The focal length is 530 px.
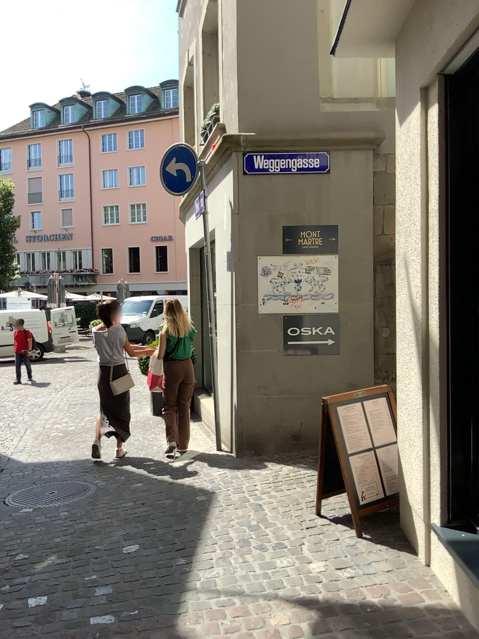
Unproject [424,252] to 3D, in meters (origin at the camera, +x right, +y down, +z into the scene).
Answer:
(0.97, -0.34, 2.79)

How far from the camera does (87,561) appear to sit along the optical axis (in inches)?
121

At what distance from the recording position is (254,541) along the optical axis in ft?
10.4

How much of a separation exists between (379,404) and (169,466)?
2.27 m

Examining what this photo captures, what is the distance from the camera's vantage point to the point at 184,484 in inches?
173

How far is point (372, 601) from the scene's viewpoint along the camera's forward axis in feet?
8.24

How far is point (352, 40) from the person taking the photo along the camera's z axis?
326cm

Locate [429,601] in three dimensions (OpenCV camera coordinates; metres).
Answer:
(0.88, 1.33, 2.48)

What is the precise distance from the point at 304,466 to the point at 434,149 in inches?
122

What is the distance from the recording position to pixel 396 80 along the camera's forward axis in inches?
122

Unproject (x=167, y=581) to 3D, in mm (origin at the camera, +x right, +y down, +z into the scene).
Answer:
(-387, 1391, 2793)

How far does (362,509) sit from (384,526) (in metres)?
0.17

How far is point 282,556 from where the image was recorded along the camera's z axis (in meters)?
2.98

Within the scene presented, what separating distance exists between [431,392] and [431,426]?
0.18m

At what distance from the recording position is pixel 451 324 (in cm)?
255

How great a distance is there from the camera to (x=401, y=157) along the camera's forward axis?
119 inches

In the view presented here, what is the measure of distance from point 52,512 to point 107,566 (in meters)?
1.10
